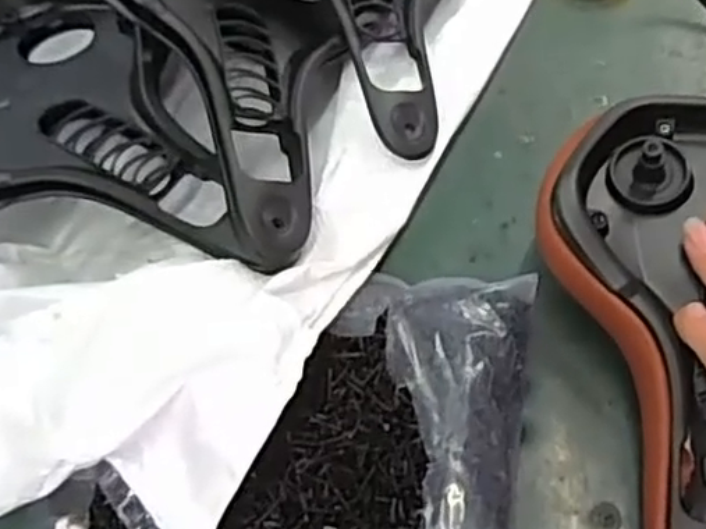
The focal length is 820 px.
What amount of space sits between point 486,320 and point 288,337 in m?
0.099

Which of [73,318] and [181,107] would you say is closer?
[73,318]

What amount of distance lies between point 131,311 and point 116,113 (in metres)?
0.133

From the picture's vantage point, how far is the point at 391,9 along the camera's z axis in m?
0.497

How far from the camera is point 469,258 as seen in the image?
0.451m

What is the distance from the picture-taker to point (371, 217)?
0.451m

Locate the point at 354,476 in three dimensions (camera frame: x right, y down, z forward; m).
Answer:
(0.003, 0.100, 0.398)

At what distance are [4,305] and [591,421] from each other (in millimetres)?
289

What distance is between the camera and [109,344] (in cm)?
39.1

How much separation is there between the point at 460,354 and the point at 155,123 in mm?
208

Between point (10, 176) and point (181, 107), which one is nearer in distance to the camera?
point (10, 176)

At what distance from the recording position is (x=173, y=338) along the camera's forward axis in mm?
381

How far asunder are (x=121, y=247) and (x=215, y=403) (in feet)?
0.494

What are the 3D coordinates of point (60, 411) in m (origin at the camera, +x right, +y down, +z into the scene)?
(-0.118, 0.061, 0.380)

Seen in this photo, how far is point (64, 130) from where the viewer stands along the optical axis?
482 mm

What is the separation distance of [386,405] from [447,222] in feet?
0.380

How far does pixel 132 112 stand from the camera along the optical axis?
47.8cm

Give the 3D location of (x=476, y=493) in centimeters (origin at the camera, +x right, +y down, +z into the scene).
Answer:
(5.8, 10.4, 37.1)

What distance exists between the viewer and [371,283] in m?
0.442

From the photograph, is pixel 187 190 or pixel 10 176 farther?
pixel 187 190

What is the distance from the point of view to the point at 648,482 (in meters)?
0.366
